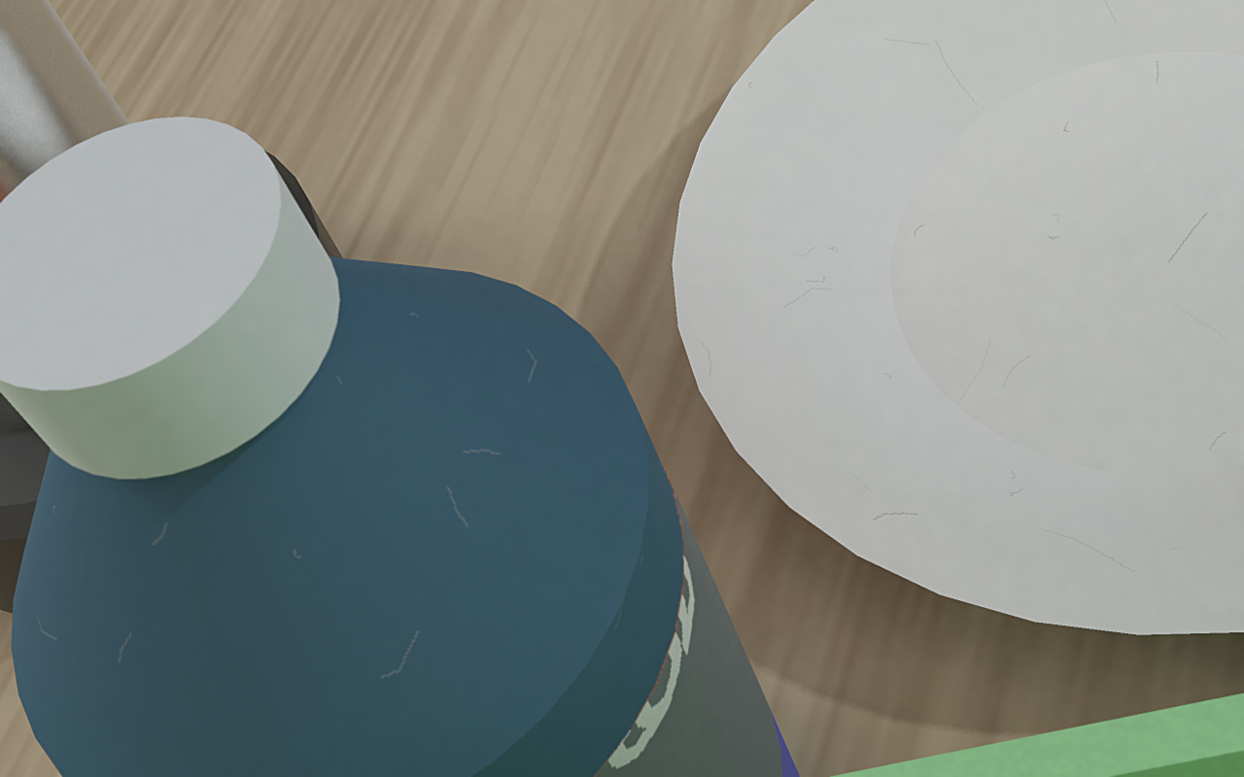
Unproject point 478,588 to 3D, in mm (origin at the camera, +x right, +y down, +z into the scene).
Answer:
(-13, 18, 170)

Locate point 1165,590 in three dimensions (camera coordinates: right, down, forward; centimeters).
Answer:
(7.6, 2.8, 26.0)

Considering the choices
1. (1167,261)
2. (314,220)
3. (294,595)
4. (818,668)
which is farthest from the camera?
(314,220)

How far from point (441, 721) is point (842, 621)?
0.427ft

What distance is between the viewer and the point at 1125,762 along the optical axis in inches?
5.44

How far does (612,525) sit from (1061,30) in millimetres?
197

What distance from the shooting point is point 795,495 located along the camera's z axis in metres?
0.283

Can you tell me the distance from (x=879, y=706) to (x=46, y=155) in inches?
5.90

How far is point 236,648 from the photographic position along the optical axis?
16.6 cm

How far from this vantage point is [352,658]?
0.166 metres

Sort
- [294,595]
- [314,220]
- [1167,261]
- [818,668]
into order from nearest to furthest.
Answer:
[294,595], [818,668], [1167,261], [314,220]

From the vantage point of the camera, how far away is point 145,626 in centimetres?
16.8

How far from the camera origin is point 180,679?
0.168m

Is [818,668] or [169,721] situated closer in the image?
[169,721]

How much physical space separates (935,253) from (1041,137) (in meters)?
0.031

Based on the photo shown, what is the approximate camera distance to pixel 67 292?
0.509ft

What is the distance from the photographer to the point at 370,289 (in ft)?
0.578

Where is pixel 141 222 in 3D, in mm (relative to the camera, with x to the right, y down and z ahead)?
(-41, -14, 158)

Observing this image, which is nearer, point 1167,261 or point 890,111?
point 1167,261

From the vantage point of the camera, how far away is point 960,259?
1.049 feet

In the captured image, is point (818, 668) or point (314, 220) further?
point (314, 220)

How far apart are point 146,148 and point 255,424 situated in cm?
2.7
